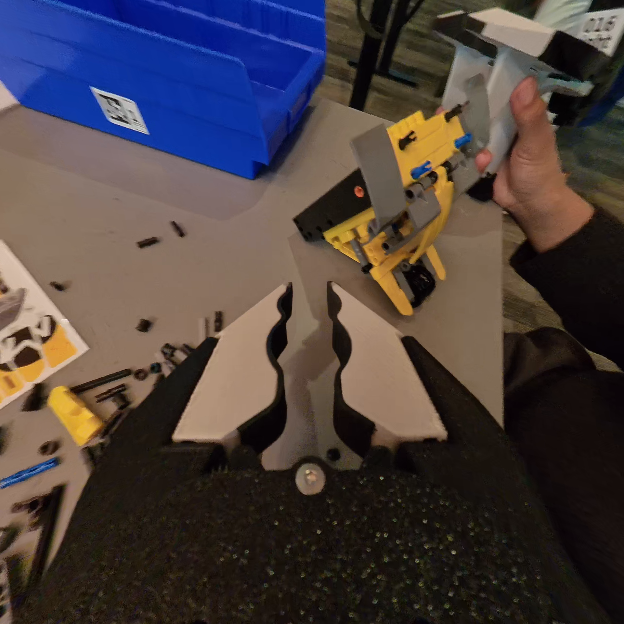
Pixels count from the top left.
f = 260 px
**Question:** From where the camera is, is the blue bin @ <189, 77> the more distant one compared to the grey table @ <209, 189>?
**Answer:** nope

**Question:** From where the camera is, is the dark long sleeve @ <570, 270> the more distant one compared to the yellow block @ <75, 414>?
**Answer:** yep

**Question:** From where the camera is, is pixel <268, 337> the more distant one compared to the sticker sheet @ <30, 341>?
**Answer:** nope

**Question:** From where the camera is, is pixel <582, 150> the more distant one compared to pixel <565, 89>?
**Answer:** yep

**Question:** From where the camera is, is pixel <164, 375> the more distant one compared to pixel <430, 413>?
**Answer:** yep

